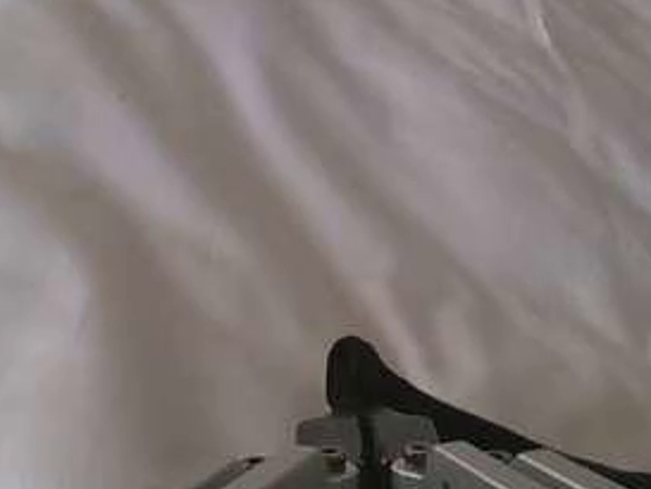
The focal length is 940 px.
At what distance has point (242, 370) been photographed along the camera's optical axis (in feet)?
0.807

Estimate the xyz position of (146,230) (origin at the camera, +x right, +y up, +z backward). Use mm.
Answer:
(-53, 4, -281)

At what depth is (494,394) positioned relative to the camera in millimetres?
279

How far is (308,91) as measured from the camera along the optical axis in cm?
40.7

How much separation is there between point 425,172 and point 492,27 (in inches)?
8.05

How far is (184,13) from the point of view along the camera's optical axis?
1.404ft

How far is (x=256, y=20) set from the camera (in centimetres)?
44.9

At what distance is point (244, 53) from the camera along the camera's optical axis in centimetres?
41.4

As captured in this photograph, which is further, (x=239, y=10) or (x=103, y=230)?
(x=239, y=10)

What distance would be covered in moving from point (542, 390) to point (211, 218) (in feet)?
0.379

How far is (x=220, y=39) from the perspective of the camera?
16.43 inches

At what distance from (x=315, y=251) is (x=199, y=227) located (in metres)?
0.040

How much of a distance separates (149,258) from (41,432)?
7.3 cm

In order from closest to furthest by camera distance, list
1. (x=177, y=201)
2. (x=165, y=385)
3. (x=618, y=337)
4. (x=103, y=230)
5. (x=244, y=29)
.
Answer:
(x=165, y=385), (x=103, y=230), (x=177, y=201), (x=618, y=337), (x=244, y=29)

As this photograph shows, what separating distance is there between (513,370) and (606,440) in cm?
3.4

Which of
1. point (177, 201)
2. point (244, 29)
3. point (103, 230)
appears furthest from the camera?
point (244, 29)

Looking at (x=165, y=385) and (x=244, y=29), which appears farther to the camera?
(x=244, y=29)

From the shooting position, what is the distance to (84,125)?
316 millimetres

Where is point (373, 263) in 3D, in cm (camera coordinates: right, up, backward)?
(1.6, -0.6, -31.7)

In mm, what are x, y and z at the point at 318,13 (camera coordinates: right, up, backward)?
(-4, 120, -486)

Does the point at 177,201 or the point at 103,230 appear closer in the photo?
the point at 103,230

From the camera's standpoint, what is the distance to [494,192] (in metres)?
0.390

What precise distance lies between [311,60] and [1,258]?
0.218 metres
